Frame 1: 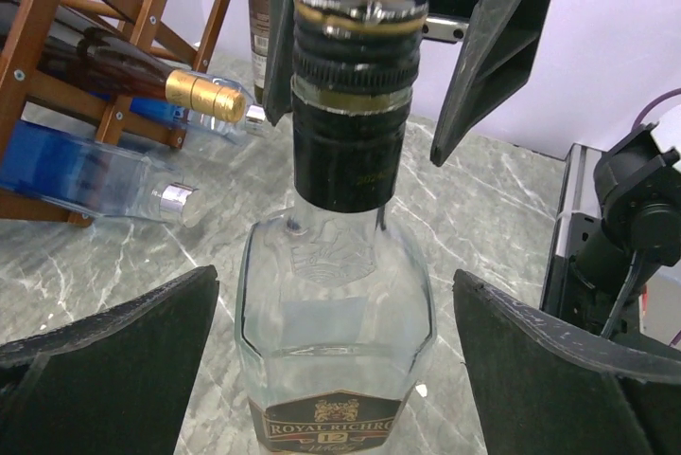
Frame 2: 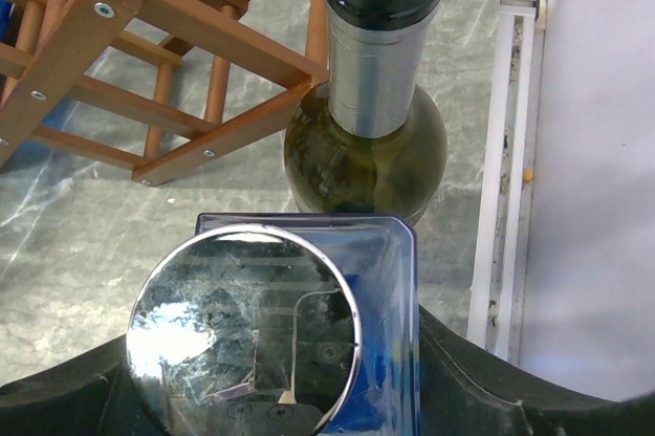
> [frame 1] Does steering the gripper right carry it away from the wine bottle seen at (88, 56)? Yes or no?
Yes.
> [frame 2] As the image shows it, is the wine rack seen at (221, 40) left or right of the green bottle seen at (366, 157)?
Left.
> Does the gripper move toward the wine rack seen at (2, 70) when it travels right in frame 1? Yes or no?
No.
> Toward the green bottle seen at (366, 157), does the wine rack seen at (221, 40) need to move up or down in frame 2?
Down.
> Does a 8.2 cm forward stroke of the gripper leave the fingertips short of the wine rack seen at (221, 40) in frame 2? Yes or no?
Yes.
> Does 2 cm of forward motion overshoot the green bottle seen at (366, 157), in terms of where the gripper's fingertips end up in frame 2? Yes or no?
No.
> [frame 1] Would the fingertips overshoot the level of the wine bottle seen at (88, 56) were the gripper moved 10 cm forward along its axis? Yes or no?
No.
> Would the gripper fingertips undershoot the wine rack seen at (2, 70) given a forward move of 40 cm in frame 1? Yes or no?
No.
